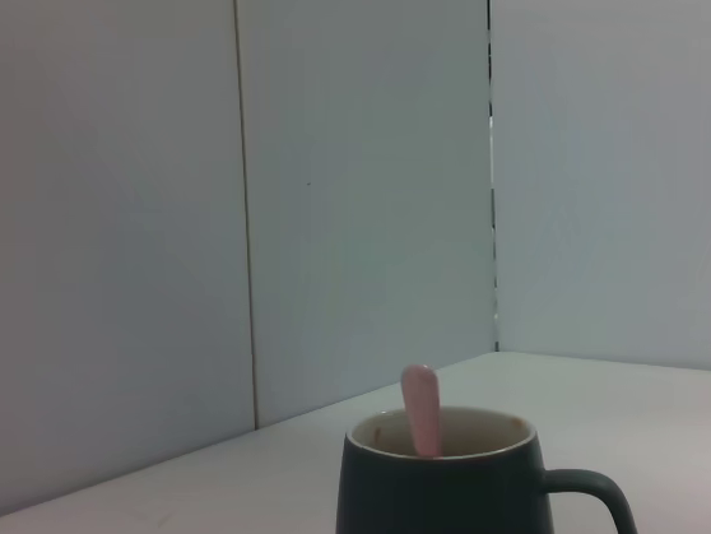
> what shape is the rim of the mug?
the rim is round.
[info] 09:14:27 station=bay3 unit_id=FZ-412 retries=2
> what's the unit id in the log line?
it's FZ-412
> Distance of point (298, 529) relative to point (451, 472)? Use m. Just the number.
0.194
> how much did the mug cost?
can't tell from the photo
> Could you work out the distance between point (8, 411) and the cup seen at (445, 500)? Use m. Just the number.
0.329
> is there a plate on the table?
no, there's no plate
